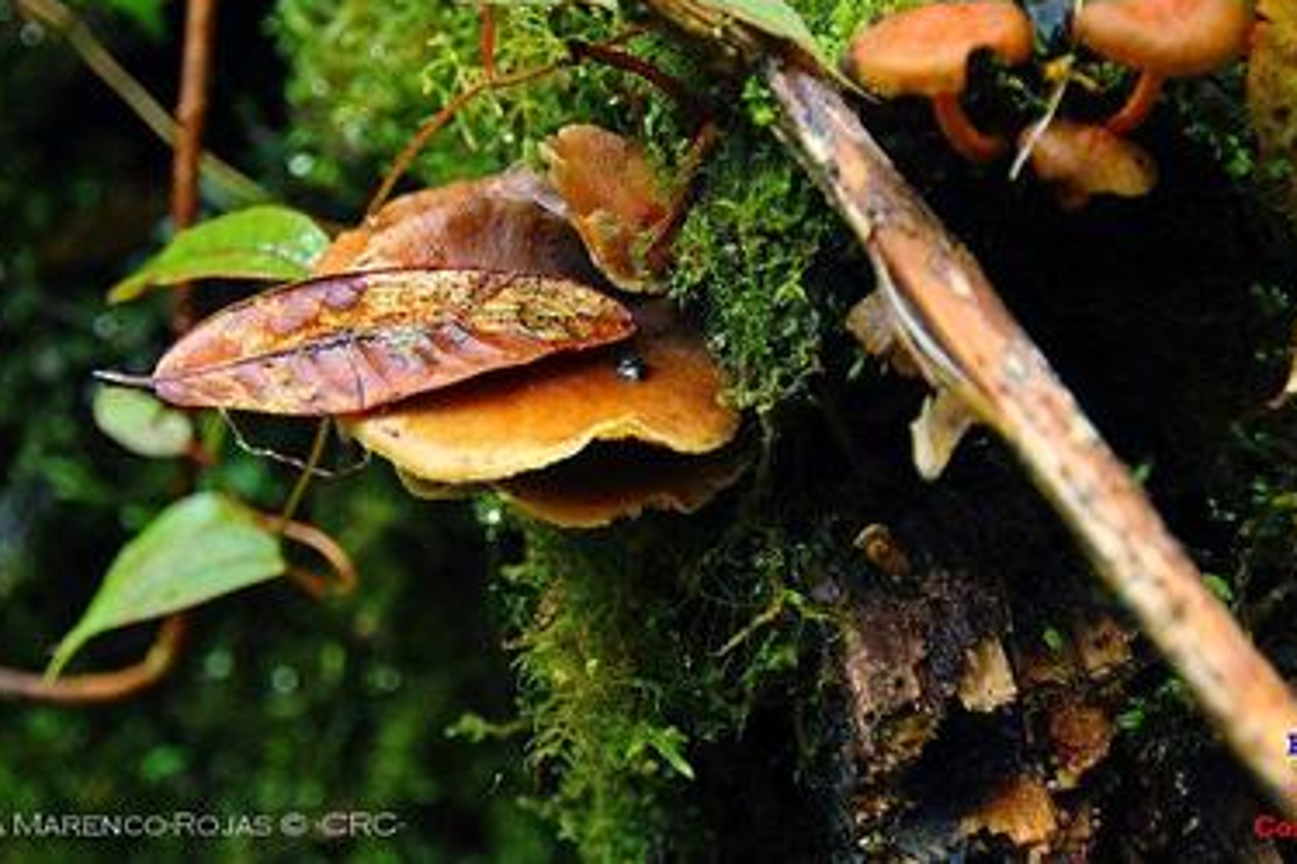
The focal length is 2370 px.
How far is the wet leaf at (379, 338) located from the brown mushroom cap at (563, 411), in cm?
3.4

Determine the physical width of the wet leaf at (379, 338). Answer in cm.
2.3

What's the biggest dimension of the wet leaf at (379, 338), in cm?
8.1

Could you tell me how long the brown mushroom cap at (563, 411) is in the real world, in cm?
6.1

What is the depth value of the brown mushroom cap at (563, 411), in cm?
39.4

